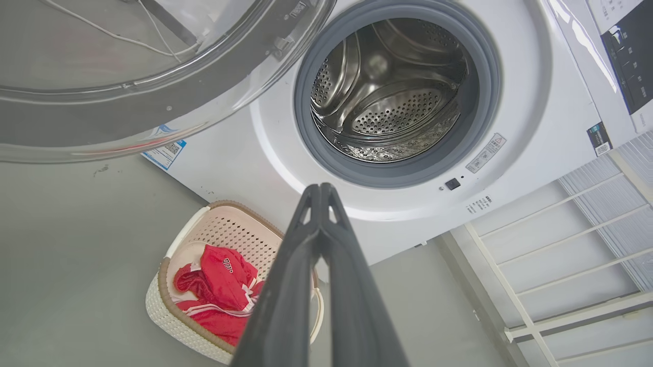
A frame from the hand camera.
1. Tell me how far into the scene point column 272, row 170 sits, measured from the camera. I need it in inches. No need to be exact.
From the viewpoint of this photo, point column 272, row 170 is 21 in away.
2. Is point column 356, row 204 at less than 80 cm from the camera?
Yes
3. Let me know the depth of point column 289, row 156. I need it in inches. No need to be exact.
Seen from the camera, point column 289, row 156 lies at a depth of 21 in.
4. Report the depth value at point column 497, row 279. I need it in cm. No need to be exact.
The range from the camera to point column 497, row 279 is 179 cm.
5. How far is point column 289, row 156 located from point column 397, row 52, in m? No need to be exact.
The distance separating point column 289, row 156 and point column 397, row 52 is roughly 0.47 m.
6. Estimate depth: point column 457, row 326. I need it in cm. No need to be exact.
The depth of point column 457, row 326 is 128 cm.
